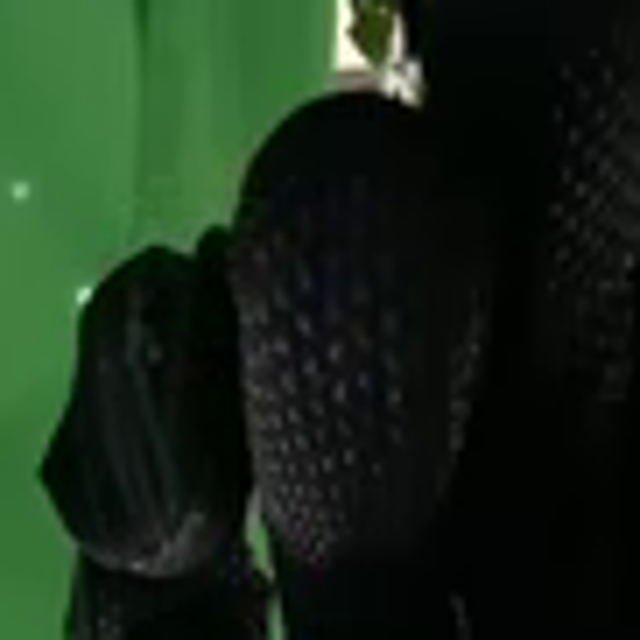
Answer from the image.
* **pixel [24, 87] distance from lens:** 1.17 metres
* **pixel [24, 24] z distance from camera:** 1.16 metres
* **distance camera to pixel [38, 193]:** 1.21 metres
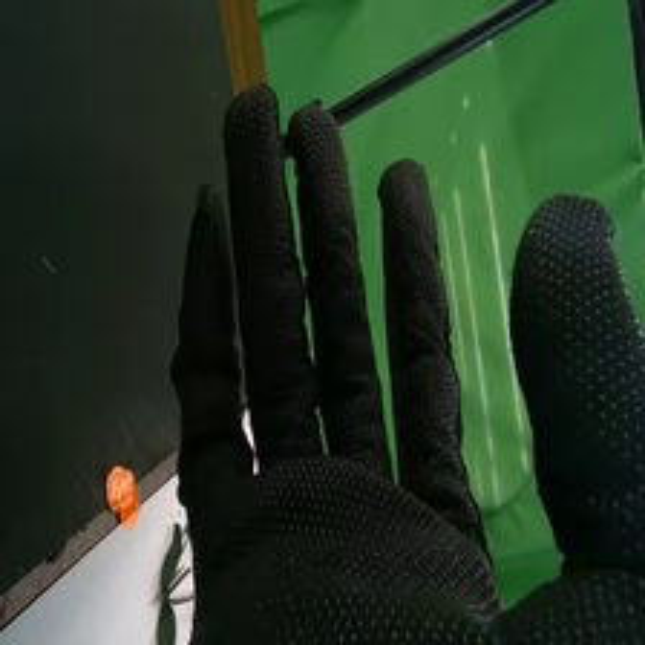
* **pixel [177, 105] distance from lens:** 0.30 metres
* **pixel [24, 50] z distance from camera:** 0.20 metres
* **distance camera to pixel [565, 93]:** 1.10 metres
